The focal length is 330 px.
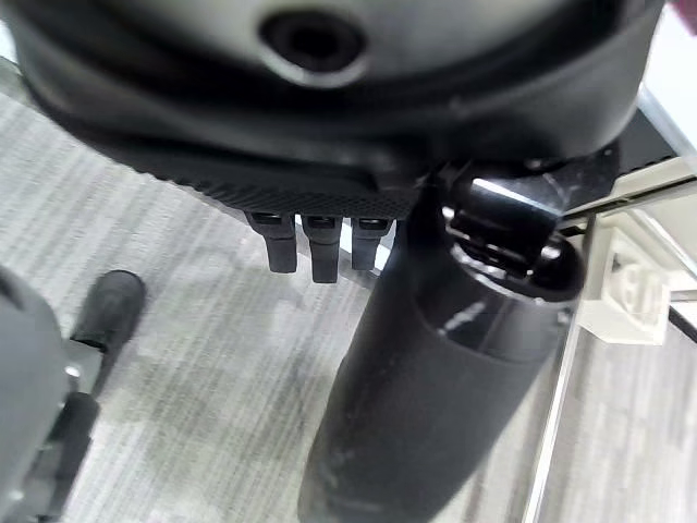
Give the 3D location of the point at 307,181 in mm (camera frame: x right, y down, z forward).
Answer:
(-11, -17, 61)

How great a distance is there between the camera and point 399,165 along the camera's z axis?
0.188 ft

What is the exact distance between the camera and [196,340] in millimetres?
506

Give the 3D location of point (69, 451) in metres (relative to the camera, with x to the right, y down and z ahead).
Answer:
(-0.170, 0.101, 0.189)

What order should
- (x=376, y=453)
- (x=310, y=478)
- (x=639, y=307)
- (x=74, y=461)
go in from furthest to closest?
(x=639, y=307)
(x=74, y=461)
(x=310, y=478)
(x=376, y=453)

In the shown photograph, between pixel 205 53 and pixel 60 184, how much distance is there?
587 millimetres

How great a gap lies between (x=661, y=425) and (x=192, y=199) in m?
1.391

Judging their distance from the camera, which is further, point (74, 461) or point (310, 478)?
point (74, 461)

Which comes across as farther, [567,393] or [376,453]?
[567,393]

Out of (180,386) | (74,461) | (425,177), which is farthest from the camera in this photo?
(180,386)

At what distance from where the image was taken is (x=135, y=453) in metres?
0.461

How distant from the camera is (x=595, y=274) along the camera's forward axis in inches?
29.83

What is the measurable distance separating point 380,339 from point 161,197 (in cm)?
56.0

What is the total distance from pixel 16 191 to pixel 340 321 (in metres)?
0.496

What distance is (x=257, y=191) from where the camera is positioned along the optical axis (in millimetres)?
68

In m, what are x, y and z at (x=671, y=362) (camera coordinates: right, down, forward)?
(0.997, 0.284, 1.079)

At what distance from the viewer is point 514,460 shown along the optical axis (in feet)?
2.394

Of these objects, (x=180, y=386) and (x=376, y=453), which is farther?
(x=180, y=386)

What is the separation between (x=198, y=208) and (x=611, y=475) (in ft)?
3.770

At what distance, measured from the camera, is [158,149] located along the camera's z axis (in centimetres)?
5.7

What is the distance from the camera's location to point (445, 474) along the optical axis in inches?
3.01

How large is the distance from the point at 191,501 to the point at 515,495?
2.098 ft

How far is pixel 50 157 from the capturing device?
461 millimetres
